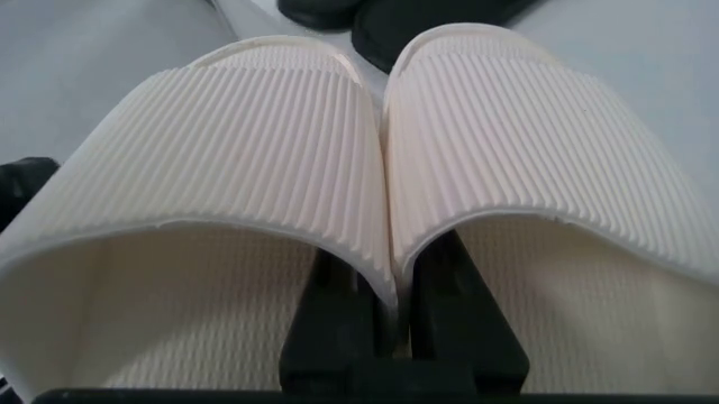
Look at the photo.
Question: hey which is further back, the spot at column 197, row 52 or the spot at column 633, row 93
Answer in a sentence.
Answer: Of the spot at column 197, row 52 and the spot at column 633, row 93, the camera is farther from the spot at column 197, row 52.

Question: What is the true 3D distance from the spot at column 633, row 93 to the spot at column 256, row 49? Answer in centimetres. Answer in a sentence.
Answer: The distance from the spot at column 633, row 93 to the spot at column 256, row 49 is 23 centimetres.

Question: Depth estimate for the spot at column 598, row 69, please. Answer in centimetres. Answer in a sentence.
Answer: The range from the camera to the spot at column 598, row 69 is 24 centimetres.

Question: The spot at column 649, row 116 or the spot at column 256, row 49: which one is nearer the camera? Answer in a sentence.
Answer: Looking at the spot at column 649, row 116 and the spot at column 256, row 49, the camera sits closer to the spot at column 256, row 49.

Question: how far is it the spot at column 649, row 116 to the spot at column 197, row 52
Answer in centimetres. Answer in a sentence.
Answer: The direct distance between the spot at column 649, row 116 and the spot at column 197, row 52 works out to 164 centimetres.

